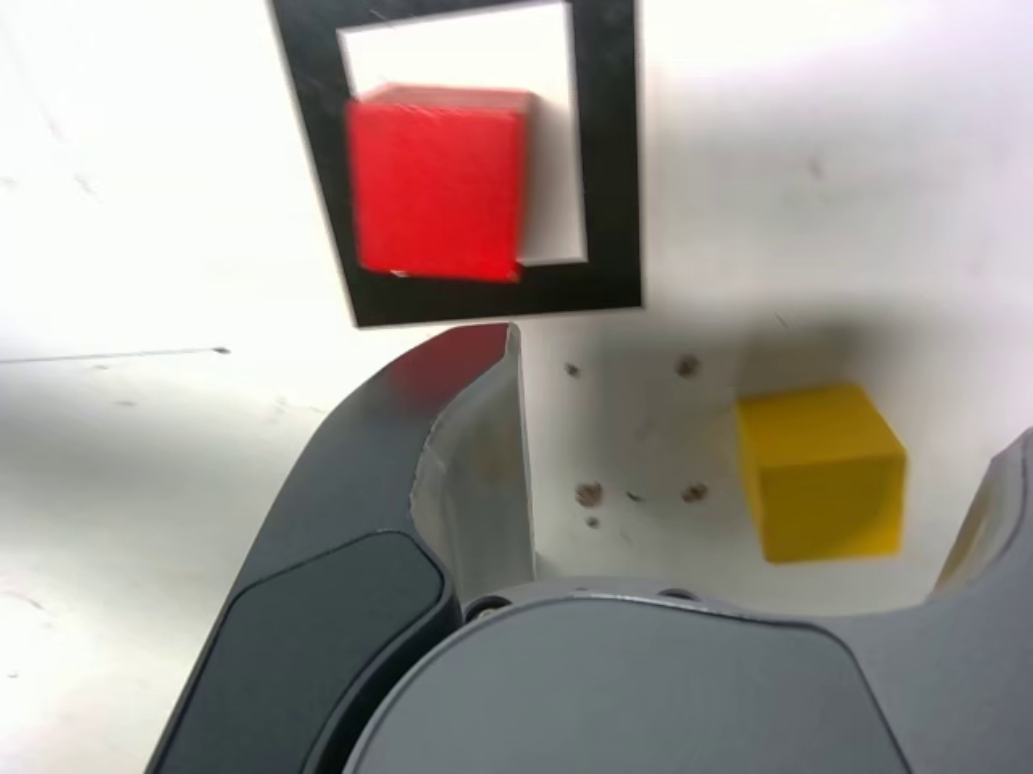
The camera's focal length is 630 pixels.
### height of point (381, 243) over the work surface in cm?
4.1

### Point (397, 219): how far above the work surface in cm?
4.1

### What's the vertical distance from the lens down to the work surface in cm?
19.0

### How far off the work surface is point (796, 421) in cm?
1.6

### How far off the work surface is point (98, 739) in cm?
0.0

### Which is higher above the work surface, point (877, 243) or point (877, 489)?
point (877, 489)

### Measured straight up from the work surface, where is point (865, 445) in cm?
3.3

